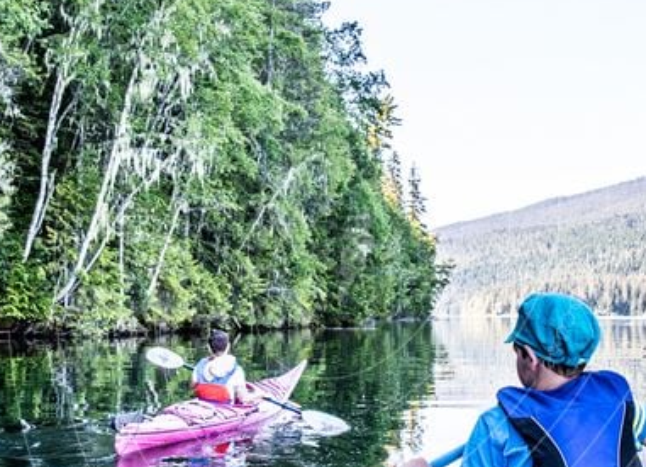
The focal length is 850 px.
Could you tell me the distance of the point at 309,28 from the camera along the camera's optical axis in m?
24.3

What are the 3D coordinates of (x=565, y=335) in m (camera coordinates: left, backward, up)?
(-0.55, -1.88, -0.23)

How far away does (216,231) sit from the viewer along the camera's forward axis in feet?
77.2

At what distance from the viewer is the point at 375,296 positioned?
92.2 ft

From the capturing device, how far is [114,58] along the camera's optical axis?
57.7 ft

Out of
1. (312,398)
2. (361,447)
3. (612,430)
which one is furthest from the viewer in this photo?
(312,398)

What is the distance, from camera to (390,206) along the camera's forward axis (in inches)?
1105

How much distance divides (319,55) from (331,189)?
384cm

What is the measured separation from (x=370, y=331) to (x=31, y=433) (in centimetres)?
2327

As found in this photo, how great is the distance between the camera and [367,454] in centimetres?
644

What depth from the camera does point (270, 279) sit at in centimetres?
2495

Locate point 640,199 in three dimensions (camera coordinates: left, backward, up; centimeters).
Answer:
(-208, -551, 22)

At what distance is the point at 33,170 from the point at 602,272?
15.1 metres

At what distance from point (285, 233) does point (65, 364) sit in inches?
461

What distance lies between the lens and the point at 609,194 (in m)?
5.67

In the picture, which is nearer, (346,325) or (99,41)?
(99,41)

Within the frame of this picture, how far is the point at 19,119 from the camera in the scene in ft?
58.6

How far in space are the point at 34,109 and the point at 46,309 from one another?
14.8 feet

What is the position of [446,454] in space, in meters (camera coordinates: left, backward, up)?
(-0.41, -2.74, -0.73)

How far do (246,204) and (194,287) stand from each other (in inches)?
157

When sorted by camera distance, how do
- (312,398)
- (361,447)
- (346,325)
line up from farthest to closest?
(346,325), (312,398), (361,447)

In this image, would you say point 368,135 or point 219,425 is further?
point 368,135

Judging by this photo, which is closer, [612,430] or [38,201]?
[612,430]
